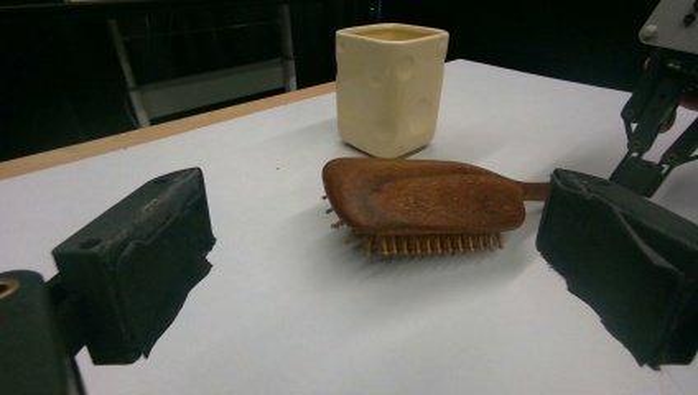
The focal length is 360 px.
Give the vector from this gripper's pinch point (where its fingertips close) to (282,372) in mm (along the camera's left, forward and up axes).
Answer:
(37, 64, -89)

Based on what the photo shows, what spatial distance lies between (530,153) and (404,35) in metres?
0.176

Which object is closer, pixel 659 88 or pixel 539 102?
pixel 659 88

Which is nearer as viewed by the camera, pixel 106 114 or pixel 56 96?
pixel 56 96

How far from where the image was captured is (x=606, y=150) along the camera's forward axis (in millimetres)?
370

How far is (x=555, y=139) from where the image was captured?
39.4cm

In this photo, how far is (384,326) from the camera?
194mm

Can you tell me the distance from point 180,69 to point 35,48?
1.796 feet

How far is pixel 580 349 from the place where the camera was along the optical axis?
0.182 m

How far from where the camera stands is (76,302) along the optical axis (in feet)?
0.196

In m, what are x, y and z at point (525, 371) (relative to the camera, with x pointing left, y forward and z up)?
(-0.086, 0.173, -0.084)

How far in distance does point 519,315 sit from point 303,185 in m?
0.195

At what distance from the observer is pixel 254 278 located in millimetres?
223

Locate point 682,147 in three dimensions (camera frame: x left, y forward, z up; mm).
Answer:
(-217, 231, 33)

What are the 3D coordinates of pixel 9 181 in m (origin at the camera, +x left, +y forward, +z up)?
(0.304, 0.317, 0.014)

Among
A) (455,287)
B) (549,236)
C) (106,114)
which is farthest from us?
(106,114)

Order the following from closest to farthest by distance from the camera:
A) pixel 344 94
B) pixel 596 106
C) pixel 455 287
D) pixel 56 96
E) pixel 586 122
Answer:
pixel 455 287 < pixel 344 94 < pixel 586 122 < pixel 596 106 < pixel 56 96

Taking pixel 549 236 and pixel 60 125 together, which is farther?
pixel 60 125

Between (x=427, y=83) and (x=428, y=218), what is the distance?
0.156 m

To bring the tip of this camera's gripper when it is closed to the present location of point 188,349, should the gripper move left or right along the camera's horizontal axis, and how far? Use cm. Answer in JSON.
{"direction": "left", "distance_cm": 8.7}

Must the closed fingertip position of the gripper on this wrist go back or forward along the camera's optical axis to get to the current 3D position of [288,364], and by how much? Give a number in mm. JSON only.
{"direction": "forward", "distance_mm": 67}

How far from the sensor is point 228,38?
68.31 inches

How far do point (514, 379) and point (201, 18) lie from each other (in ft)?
6.103

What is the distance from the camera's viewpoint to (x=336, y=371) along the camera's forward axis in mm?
173

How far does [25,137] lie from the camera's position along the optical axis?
129.3 centimetres

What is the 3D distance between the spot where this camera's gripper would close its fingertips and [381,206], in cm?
11.4

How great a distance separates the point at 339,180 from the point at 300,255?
0.058m
